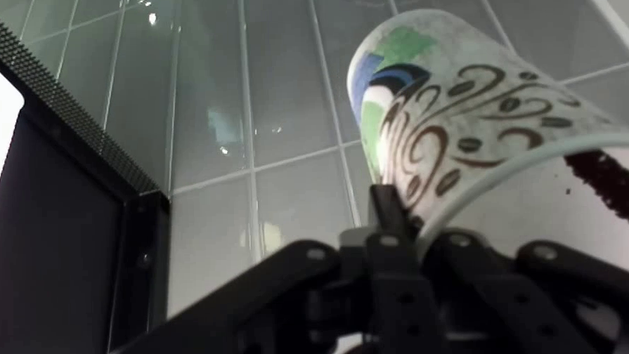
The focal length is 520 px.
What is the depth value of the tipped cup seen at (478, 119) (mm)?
Depth: 134 mm.

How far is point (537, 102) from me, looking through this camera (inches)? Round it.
It's roughly 5 in from the lens.

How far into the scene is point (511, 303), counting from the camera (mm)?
Looks like 97 mm.

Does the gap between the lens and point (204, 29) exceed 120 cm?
no

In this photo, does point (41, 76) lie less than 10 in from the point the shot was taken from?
no

